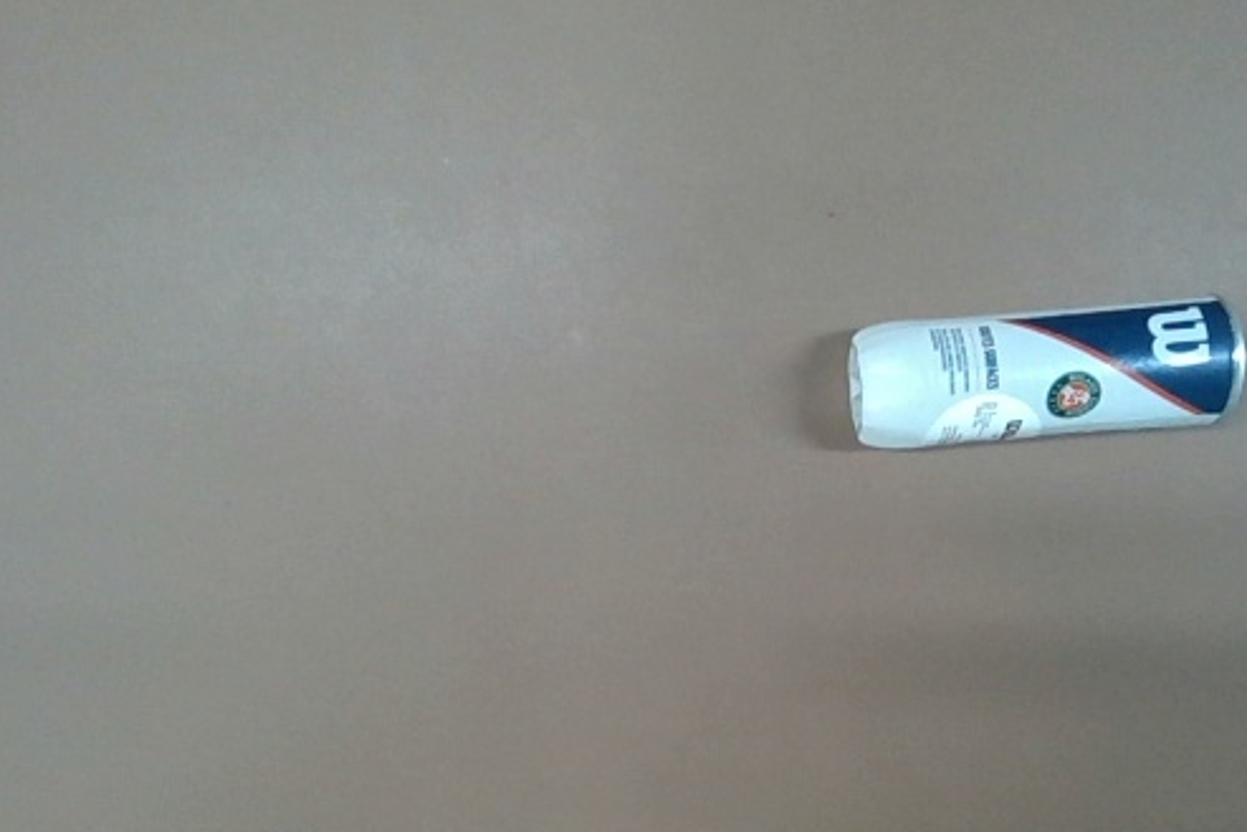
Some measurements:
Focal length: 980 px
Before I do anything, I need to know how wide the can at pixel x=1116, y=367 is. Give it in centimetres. 6.9
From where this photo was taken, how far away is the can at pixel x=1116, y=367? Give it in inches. 21.5
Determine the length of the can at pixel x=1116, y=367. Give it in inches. 8.6
